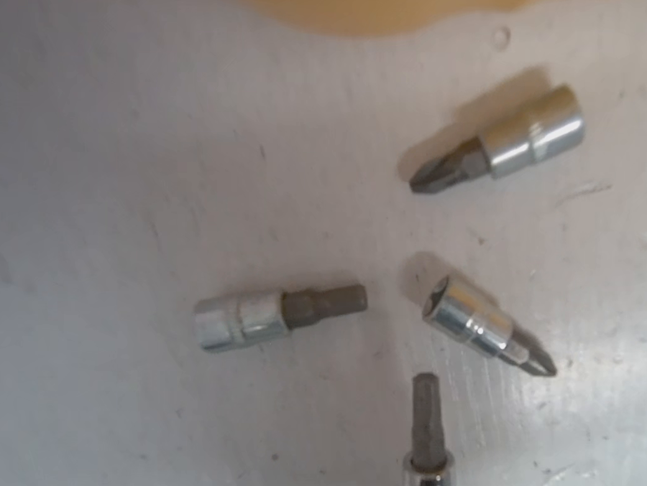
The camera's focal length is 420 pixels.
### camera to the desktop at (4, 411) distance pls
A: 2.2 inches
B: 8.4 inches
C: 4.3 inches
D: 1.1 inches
C

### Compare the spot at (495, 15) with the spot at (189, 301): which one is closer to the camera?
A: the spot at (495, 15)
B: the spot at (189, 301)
A

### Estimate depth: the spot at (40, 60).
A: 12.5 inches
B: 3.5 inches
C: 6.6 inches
B

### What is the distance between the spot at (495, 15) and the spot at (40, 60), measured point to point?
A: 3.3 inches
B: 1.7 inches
A

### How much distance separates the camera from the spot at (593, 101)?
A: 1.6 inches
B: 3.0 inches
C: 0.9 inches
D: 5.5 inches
B

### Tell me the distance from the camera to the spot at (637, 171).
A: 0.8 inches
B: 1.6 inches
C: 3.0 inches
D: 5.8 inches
C

